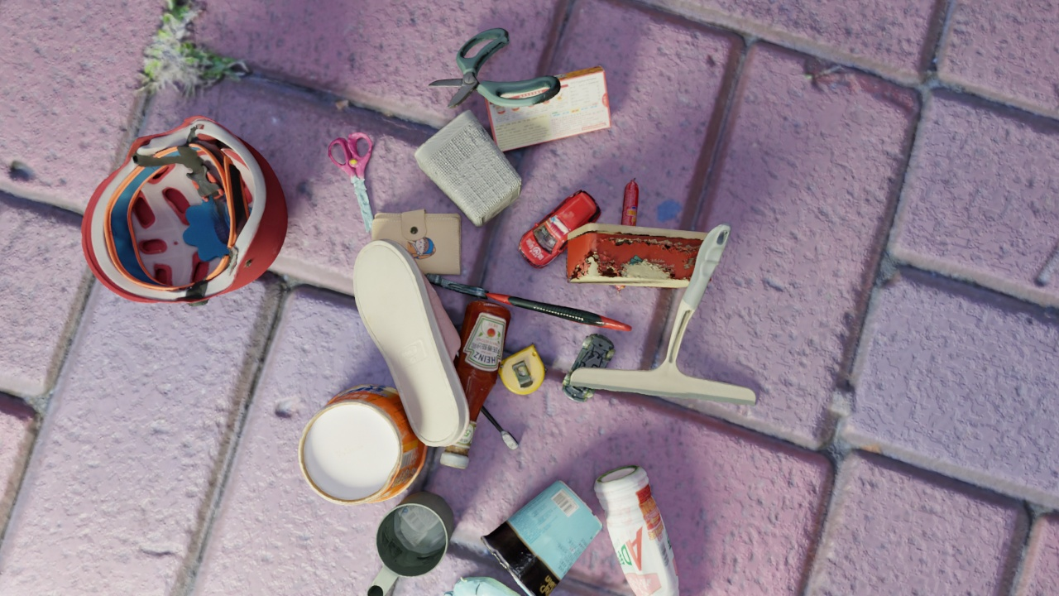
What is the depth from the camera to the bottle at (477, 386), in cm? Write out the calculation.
Edges: (490, 301), (459, 469)
Actual size across the line of sight ≈ 21.1 cm
Size in pixels = √((490 - 459)² + (469 - 301)²) = 171 px
Focal length ≈ 760 px
Distance from the camera = focal length · actual size / size in pixels = 760 · 21.1 / 171 = 93.8 cm
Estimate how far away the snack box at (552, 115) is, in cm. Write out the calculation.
Edges: (490, 123), (608, 95)
Actual size across the line of sight ≈ 15.6 cm
Size in pixels = √((608 - 490)² + (123 - 95)²) = 121 px
Distance from the camera = focal length · actual size / size in pixels = 760 · 15.6 / 121 = 98.0 cm
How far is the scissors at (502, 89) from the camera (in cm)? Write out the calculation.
Edges: (429, 85), (560, 84)
Actual size across the line of sight ≈ 16.7 cm
Size in pixels = √((560 - 429)² + (85 - 84)²) = 131 px
Distance from the camera = focal length · actual size / size in pixels = 760 · 16.7 / 131 = 96.9 cm
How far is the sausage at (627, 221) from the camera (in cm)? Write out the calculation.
Edges: (633, 179), (622, 288)
Actual size across the line of sight ≈ 14.3 cm
Size in pixels = √((633 - 622)² + (288 - 179)²) = 110 px
Distance from the camera = focal length · actual size / size in pixels = 760 · 14.3 / 110 = 98.8 cm
